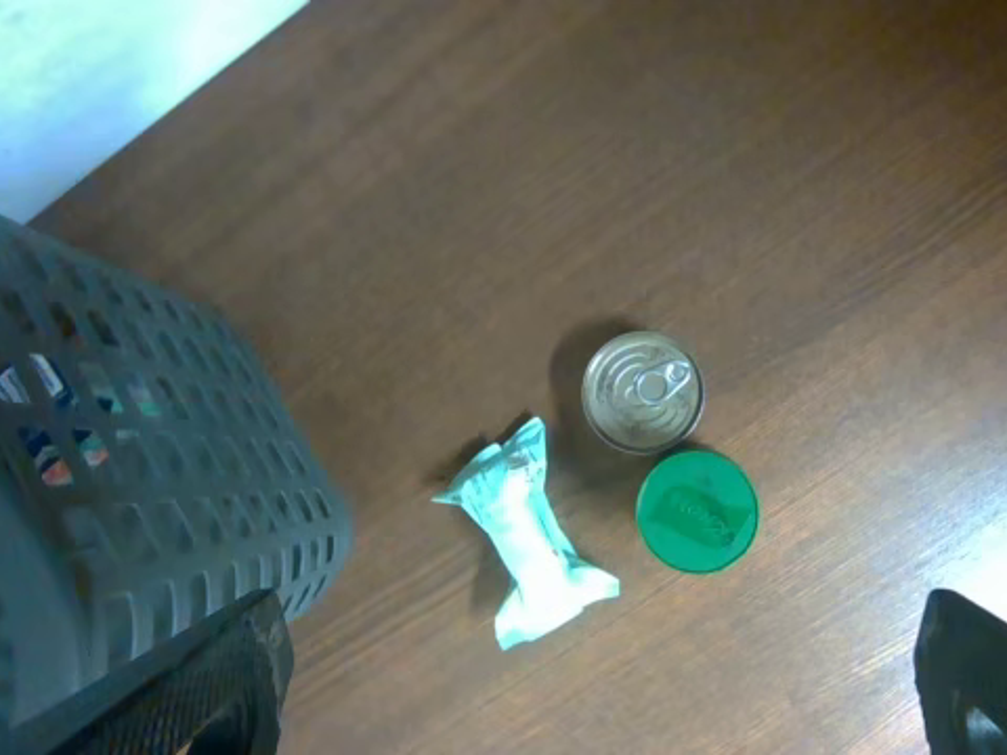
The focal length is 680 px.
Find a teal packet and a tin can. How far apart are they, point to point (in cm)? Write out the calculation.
Teal packet: at (498, 493), depth: about 42.1 cm
Tin can: at (643, 391), depth: about 42.5 cm
Offset across the image: about 11.0 cm
Depth offset = 42.5 - 42.1 = 0.4 cm
Total distance = sqrt(offset across the image^2 + depth offset^2) = sqrt(11.0^2 + 0.4^2) = 11.0 cm
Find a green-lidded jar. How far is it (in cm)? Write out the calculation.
Position in the image: (699, 510)
Opposite edges: (671, 458), (725, 565)
Span in the image = sqrt((725 - 671)^2 + (565 - 458)^2) = 120 px
Real span: about 6.3 cm
Depth = focal length * real span / span in the image = 680 * 6.3 / 120 = 35.7 cm
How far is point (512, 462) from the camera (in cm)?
43.3
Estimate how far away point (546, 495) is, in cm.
45.7
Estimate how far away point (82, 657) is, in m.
0.20
